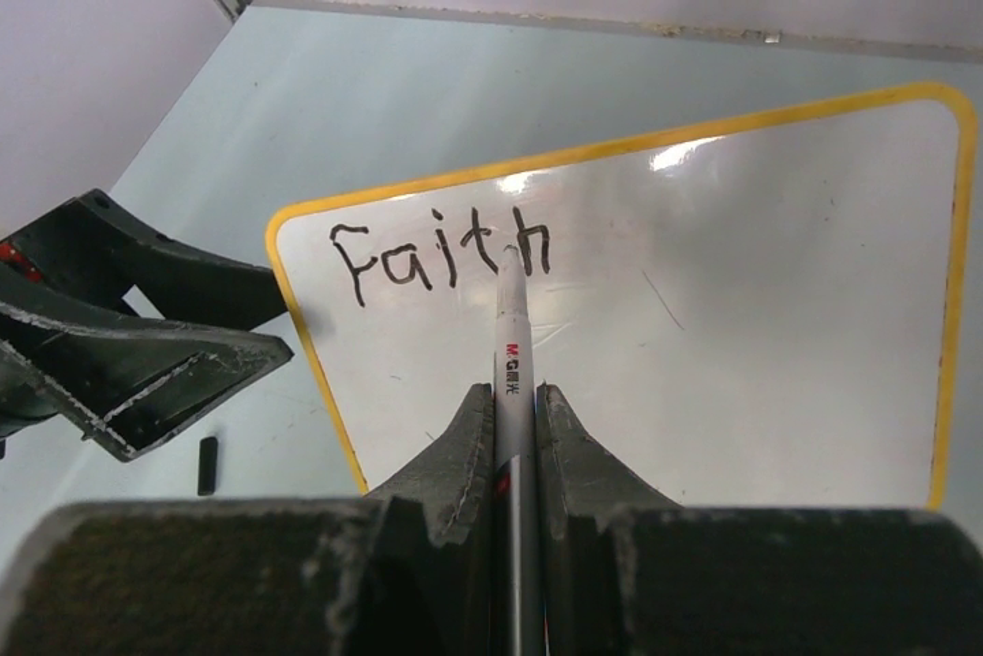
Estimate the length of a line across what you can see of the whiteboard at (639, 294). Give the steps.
Physical size ≈ 30.3 cm
Edges: (284, 294), (960, 294)
Apparent size = 960 - 284 = 676 px
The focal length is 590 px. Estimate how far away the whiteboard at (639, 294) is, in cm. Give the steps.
Distance = focal length × physical size / apparent size = 590 × 30.3 / 676 = 26.4 cm
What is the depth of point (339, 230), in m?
0.273
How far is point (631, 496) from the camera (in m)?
0.080
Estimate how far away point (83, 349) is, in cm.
23.2
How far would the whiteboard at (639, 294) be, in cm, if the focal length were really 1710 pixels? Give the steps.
Distance = focal length × physical size / apparent size = 1710 × 30.3 / 676 = 76.6 cm
